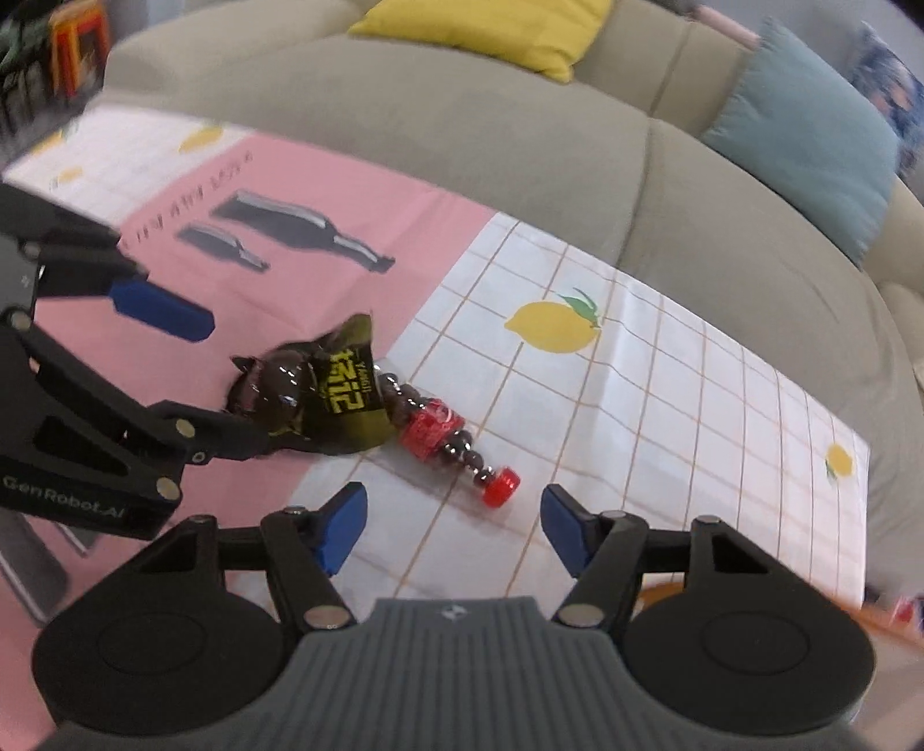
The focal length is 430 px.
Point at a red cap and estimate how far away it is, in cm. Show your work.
Location: (498, 491)
Endpoints: (487, 505), (515, 472)
Apparent span = sqrt((515 - 487)^2 + (505 - 472)^2) = 43 px
True span: about 2.1 cm
Depth = focal length * true span / apparent span = 430 * 2.1 / 43 = 21.0 cm
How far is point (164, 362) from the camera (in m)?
0.23
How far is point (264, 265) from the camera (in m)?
0.28
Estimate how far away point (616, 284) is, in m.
0.35
